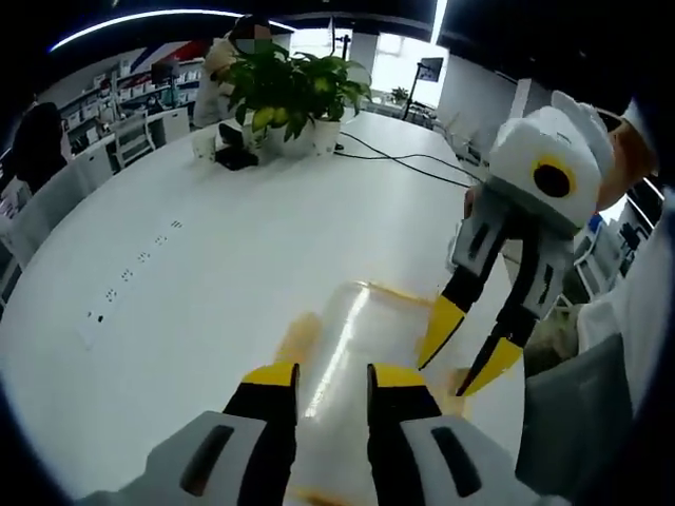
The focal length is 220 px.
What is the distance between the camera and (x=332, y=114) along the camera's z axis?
0.481 m

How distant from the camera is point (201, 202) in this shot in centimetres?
36.4

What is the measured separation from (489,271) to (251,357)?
0.219m

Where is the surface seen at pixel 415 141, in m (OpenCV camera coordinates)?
(0.384, -0.562, 0.892)

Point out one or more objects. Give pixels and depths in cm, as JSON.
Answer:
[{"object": "container", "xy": [353, 348], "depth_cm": 22.1}]

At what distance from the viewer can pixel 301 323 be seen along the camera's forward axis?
23.4 centimetres

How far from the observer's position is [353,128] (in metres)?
0.883

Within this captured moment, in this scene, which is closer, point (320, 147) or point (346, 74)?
point (346, 74)

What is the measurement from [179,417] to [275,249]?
0.814 feet

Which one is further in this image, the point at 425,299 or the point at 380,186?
the point at 380,186

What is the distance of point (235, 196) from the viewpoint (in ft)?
1.273

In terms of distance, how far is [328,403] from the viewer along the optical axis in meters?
0.178

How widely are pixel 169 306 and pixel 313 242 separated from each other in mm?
220

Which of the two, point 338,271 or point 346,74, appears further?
point 346,74

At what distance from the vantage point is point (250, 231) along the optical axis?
1.060 feet

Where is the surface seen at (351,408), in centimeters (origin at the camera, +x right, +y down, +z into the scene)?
(1.7, 13.9, 17.6)

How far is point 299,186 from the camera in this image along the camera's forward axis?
0.434 meters

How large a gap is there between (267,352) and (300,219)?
0.725 feet
